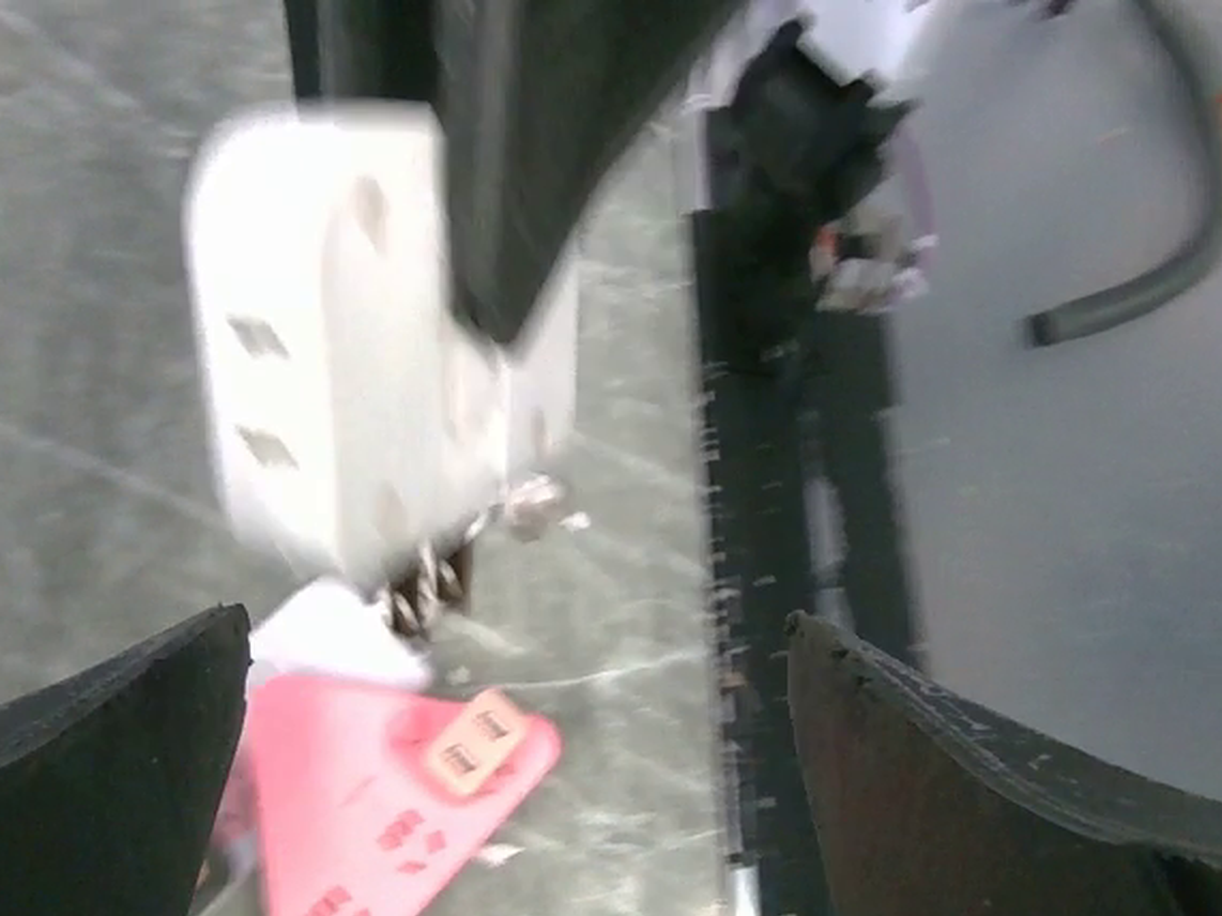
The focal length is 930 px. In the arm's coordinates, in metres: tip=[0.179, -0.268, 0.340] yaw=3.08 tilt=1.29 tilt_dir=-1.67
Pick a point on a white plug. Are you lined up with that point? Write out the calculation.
White plug: pixel (384, 422)
Where the gripper would land if it went straight down: (459, 792)
Gap right in the image ≈ -0.020 m
Gap up in the image ≈ 0.009 m
Image right, in the arm's axes = (cos(yaw), sin(yaw)) = (cos(3.08), sin(3.08)) = (-0.998, 0.062)
Image up, in the arm's axes = (-sin(yaw), cos(yaw)) = (-0.062, -0.998)
Move = gap right · image right + gap up · image up = -0.020 · (-0.998, 0.062) + 0.009 · (-0.062, -0.998) = (0.019, -0.010) m
Target = tip + move = (0.179, -0.268) + (0.019, -0.010) = (0.198, -0.278) m
Distance to move = √(0.019² + (-0.010)²) = 0.021 m
Lined up (within 0.02 m)? 0.021 ≥ 0.02, so no
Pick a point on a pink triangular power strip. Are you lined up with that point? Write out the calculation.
Pink triangular power strip: pixel (371, 835)
Where the gripper would land if it went straight down: (459, 792)
Gap right in the image ≈ -0.034 m
Gap up in the image ≈ -0.013 m
Image right, in the arm's axes = (cos(yaw), sin(yaw)) = (cos(3.08), sin(3.08)) = (-0.998, 0.062)
Image up, in the arm's axes = (-sin(yaw), cos(yaw)) = (-0.062, -0.998)
Move = gap right · image right + gap up · image up = -0.034 · (-0.998, 0.062) + (-0.013) · (-0.062, -0.998) = (0.035, 0.011) m
Target = tip + move = (0.179, -0.268) + (0.035, 0.011) = (0.214, -0.257) m
Distance to move = √(0.035² + 0.011²) = 0.037 m
Lined up (within 0.02 m)? 0.037 ≥ 0.02, so no
